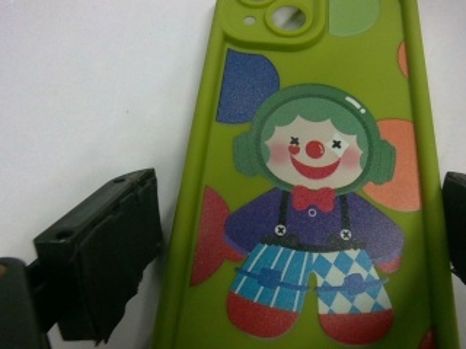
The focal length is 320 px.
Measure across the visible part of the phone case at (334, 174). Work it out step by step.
Physical span ~ 6.8 cm
Opposite edges: (184, 174), (437, 174)
Apparent span = 437 - 184 = 253 px
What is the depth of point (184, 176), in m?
0.09
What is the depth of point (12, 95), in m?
0.12
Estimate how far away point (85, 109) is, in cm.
11.3
